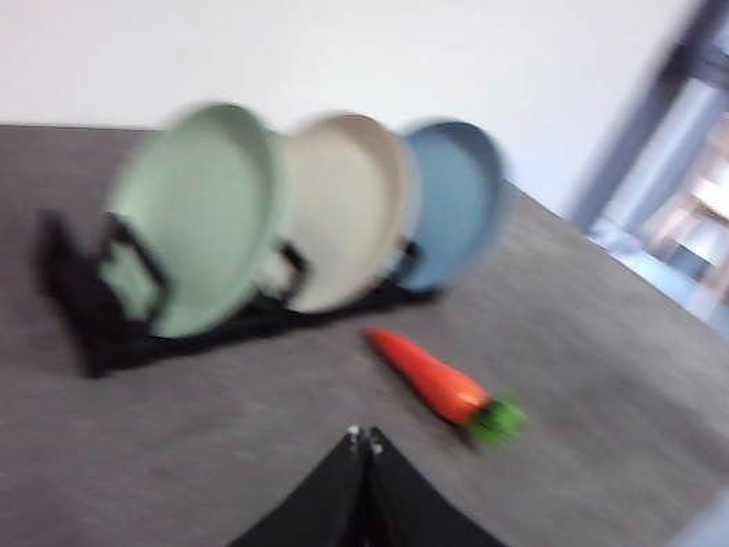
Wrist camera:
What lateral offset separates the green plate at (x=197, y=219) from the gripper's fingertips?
Maybe 14.3 centimetres left.

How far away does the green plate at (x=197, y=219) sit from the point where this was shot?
Depth: 53.7 centimetres.

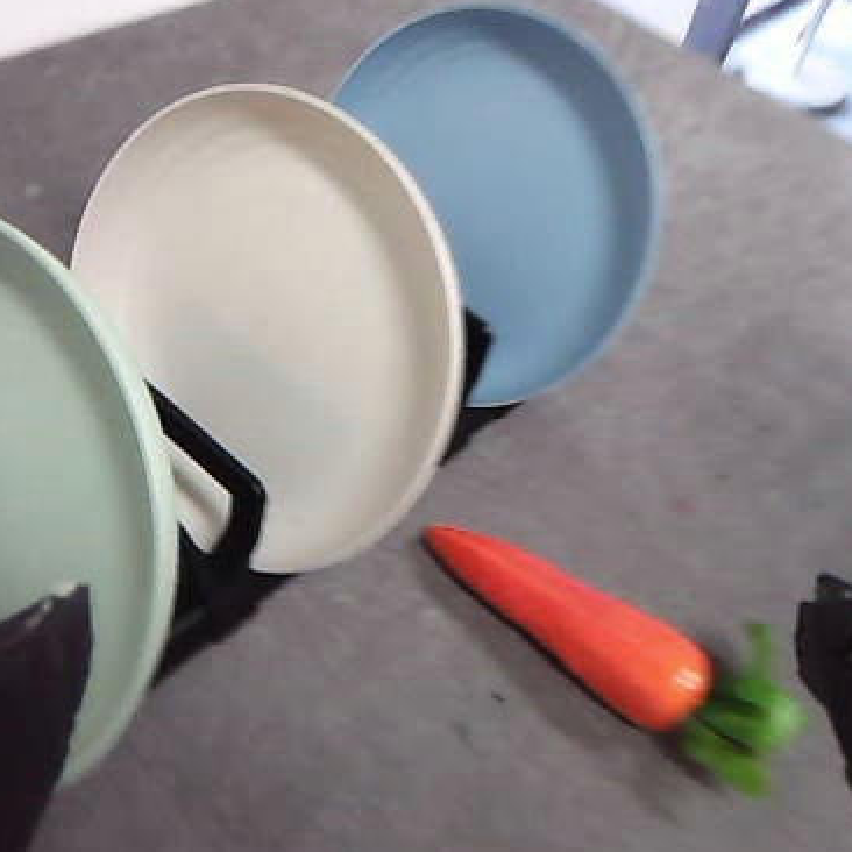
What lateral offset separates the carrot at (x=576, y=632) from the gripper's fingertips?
Maybe 5.3 centimetres right.

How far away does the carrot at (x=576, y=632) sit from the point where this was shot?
Depth: 45.5 centimetres.

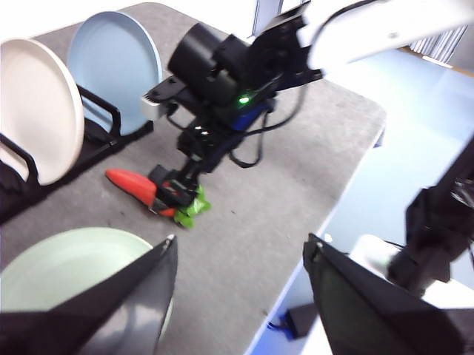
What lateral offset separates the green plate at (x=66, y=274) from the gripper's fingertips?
Maybe 21.6 centimetres left.

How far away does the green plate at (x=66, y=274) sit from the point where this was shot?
Depth: 41.5 centimetres.

